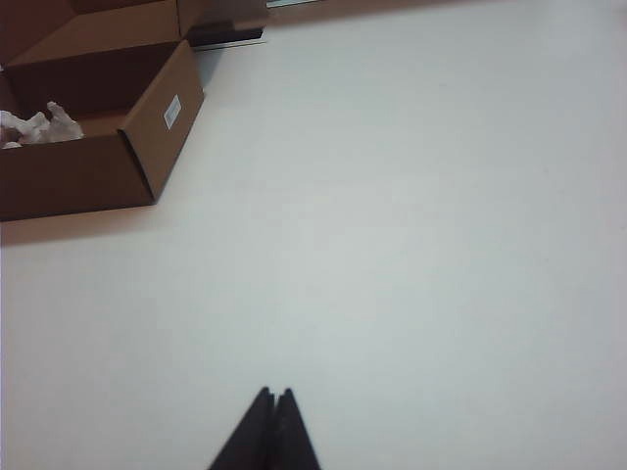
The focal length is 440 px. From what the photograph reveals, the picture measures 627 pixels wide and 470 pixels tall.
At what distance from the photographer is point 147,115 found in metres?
0.334

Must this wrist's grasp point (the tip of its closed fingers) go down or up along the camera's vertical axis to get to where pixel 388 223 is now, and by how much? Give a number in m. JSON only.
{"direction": "up", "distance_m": 0.043}

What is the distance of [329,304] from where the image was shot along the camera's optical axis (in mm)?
244

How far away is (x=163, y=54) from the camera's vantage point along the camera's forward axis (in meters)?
0.445

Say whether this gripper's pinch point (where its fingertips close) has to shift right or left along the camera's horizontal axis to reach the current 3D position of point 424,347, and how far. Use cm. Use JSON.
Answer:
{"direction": "right", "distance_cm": 6.0}

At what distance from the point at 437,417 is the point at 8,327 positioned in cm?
24.8

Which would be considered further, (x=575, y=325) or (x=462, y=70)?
(x=462, y=70)

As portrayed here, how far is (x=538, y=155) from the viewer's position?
1.040 feet

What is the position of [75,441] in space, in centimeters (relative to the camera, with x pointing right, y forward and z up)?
(-11.2, 20.6, -9.6)

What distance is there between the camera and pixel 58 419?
0.706 feet

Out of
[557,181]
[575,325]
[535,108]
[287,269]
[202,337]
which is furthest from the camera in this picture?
[535,108]

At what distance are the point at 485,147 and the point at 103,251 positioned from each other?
283mm

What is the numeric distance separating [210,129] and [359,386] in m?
0.296

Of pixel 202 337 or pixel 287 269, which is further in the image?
pixel 287 269

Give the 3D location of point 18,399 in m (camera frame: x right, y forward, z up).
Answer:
(-0.153, 0.227, -0.084)

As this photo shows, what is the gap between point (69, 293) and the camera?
0.280 m

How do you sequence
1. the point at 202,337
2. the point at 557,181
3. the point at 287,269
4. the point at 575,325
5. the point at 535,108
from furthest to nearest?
the point at 535,108, the point at 557,181, the point at 287,269, the point at 202,337, the point at 575,325

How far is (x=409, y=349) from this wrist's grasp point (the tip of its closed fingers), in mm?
133

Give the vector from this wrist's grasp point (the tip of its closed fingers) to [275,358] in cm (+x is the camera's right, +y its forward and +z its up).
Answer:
(-1.3, 12.7, -2.6)

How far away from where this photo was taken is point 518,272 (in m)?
0.242

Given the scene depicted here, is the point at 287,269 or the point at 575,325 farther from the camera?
the point at 287,269

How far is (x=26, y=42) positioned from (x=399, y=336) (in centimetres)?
52.5

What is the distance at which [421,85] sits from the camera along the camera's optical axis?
0.423m

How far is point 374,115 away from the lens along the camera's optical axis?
1.295 ft

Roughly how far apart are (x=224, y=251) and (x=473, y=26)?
0.413 m

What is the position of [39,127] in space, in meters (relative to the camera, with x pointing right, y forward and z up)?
(-0.273, 0.436, 0.103)

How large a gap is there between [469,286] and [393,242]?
5.4 cm
